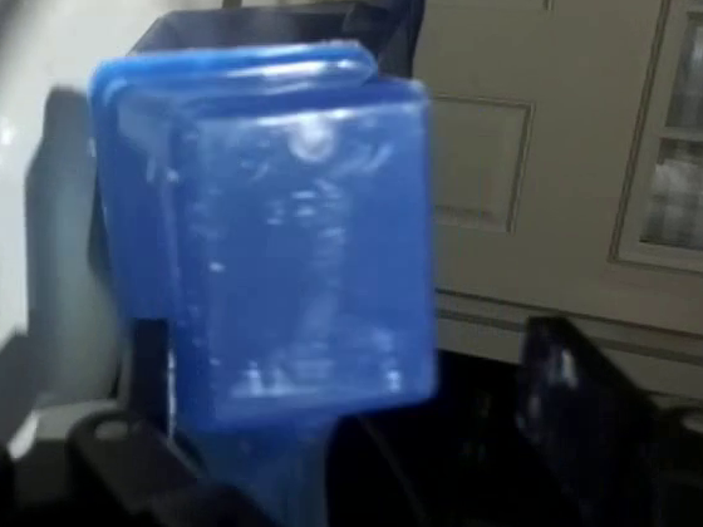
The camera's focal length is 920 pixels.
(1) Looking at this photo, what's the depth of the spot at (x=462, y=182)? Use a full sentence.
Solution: The spot at (x=462, y=182) sits 136.5 cm from the camera.
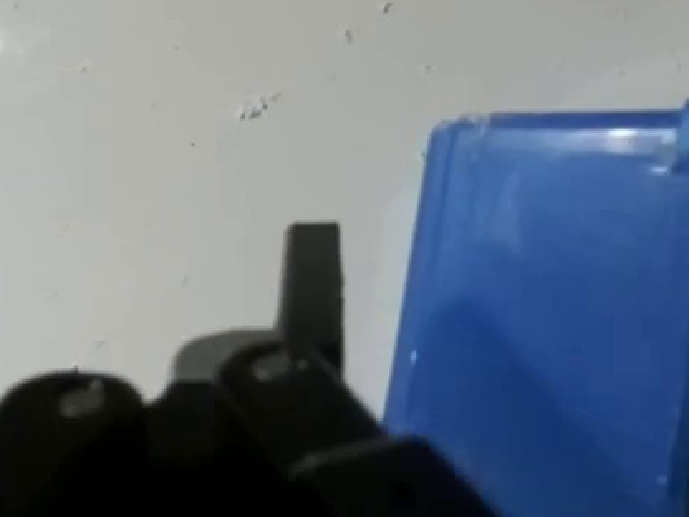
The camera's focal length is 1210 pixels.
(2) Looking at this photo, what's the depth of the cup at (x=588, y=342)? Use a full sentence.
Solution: The cup at (x=588, y=342) sits 18.1 cm from the camera.
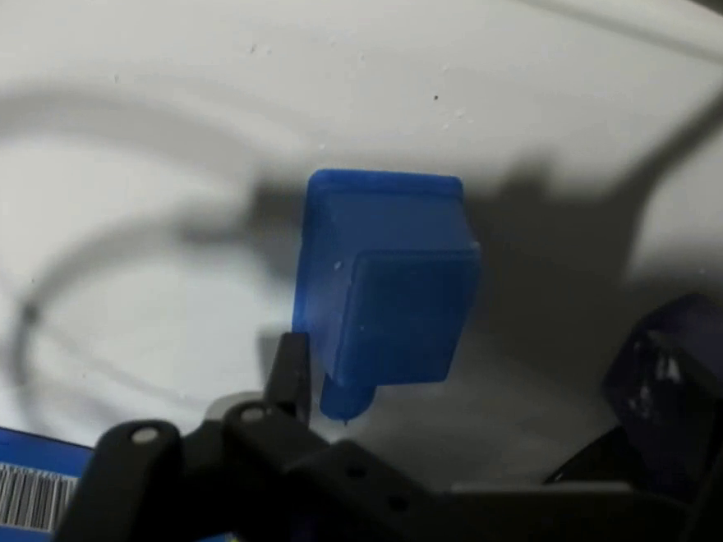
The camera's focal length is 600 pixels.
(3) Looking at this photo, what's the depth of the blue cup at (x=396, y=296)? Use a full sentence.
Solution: The blue cup at (x=396, y=296) sits 19.0 cm from the camera.
